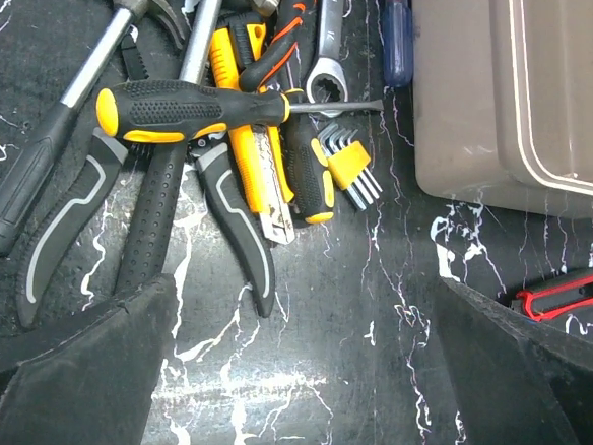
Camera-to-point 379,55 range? Point 379,55 sits about 32.9 cm away.
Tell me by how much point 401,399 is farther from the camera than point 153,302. Around 16.7 cm deeper.
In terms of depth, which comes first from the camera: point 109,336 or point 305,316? Point 109,336 is closer.
